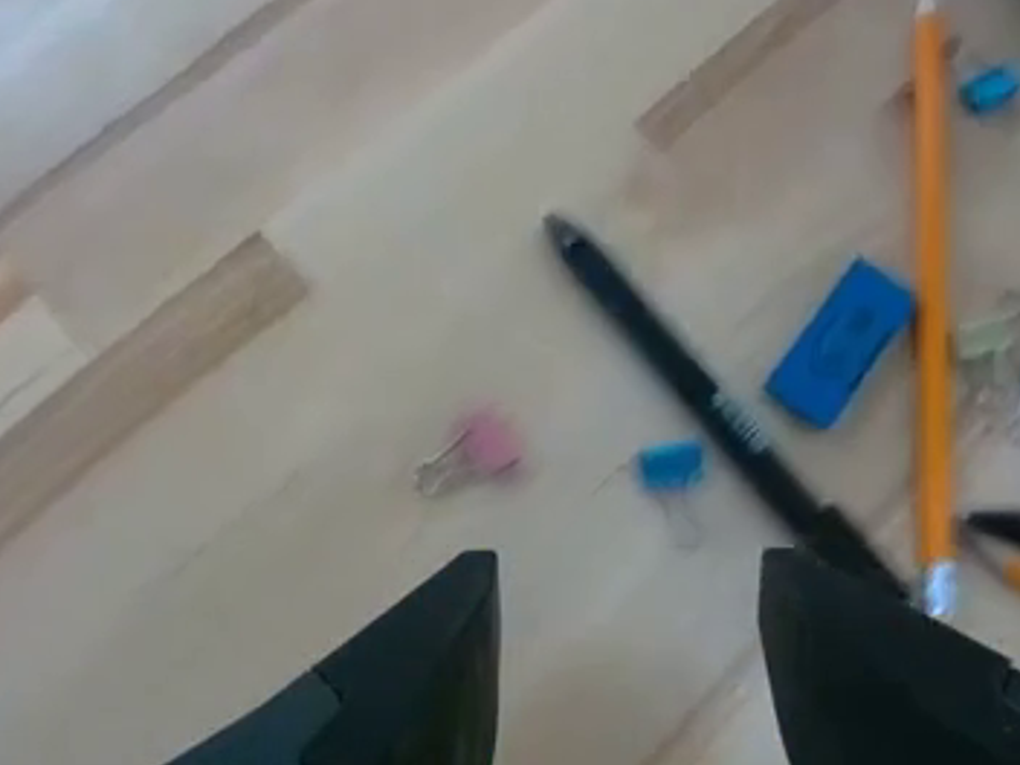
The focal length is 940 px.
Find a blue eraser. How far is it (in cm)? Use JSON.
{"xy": [864, 314], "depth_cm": 24.8}
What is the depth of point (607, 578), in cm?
23.2
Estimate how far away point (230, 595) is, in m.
0.225
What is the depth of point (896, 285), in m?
0.252
